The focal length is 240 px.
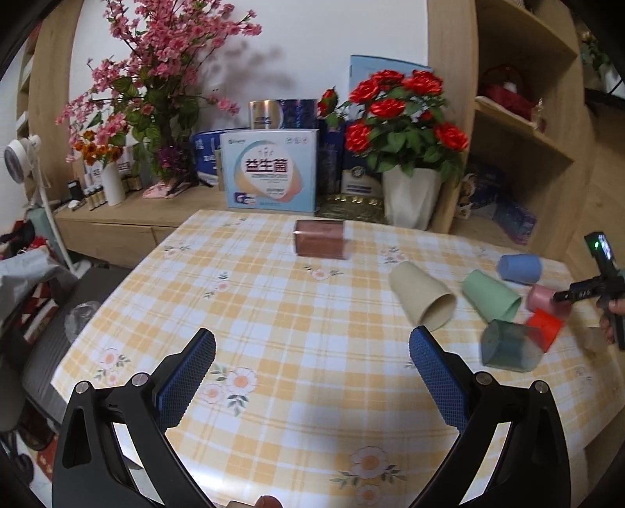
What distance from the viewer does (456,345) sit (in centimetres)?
29.0

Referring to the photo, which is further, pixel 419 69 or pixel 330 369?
pixel 419 69

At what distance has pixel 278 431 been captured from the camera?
20.4 centimetres

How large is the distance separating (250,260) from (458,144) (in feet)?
1.56

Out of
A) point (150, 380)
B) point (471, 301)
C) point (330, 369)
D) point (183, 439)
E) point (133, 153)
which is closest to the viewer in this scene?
point (150, 380)

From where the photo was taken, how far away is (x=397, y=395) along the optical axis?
0.777 ft

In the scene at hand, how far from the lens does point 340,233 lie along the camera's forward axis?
421mm

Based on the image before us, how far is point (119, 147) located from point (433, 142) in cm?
115.2

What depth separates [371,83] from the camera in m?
0.40

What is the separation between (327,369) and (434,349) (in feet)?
0.68

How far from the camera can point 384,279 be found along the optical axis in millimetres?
411

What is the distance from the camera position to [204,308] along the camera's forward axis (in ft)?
1.12

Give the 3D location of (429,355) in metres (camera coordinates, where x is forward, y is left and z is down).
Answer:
(0.088, -0.051, 0.041)

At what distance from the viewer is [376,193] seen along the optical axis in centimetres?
80.1

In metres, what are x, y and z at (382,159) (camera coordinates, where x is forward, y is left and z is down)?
(0.487, -0.160, -0.223)

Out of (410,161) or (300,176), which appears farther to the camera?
(300,176)

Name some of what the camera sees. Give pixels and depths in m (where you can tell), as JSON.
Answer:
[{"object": "table cover", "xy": [296, 335], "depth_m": 0.312}, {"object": "shelf", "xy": [519, 129]}]

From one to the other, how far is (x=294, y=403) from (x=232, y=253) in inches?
12.58
